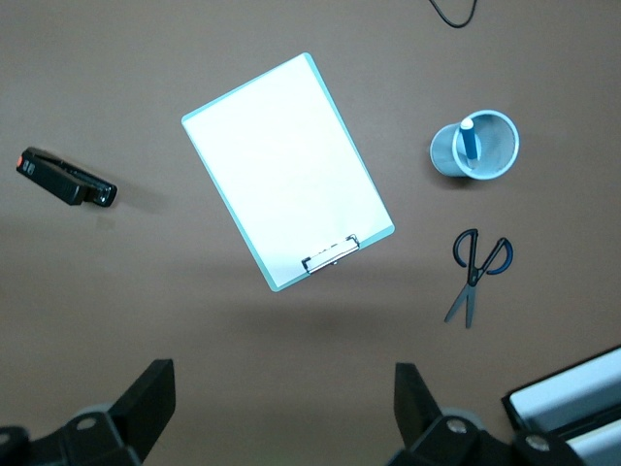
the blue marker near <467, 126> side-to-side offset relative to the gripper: Right: 0.21 metres
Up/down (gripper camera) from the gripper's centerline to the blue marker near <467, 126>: Up
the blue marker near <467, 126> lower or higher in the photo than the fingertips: Higher
